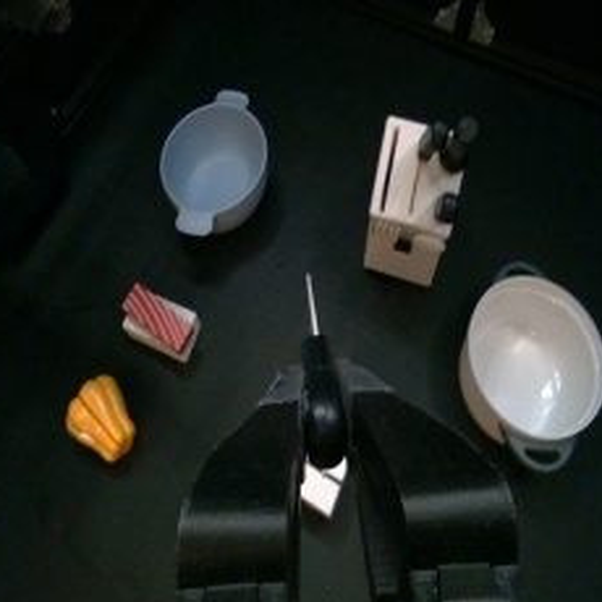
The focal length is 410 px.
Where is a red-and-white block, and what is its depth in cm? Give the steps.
Location: (160, 320)
Endpoints: (122, 303), (196, 342)
Span in the image = sqrt((196 - 122)**2 + (342 - 303)**2) = 84 px
Physical span ~ 8.6 cm
Distance from the camera = focal length * physical span / span in the image = 410 * 8.6 / 84 = 42.0 cm
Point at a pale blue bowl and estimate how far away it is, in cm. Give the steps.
Location: (208, 163)
Endpoints: (161, 182), (267, 146)
Span in the image = sqrt((267 - 161)**2 + (182 - 146)**2) = 112 px
Physical span ~ 12.8 cm
Distance from the camera = focal length * physical span / span in the image = 410 * 12.8 / 112 = 46.9 cm
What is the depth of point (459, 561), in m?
0.071
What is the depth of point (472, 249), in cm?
47.6
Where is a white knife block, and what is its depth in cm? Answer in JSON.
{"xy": [409, 205], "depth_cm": 36.8}
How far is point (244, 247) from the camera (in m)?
0.502
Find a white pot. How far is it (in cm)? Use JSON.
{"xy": [535, 362], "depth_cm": 41.5}
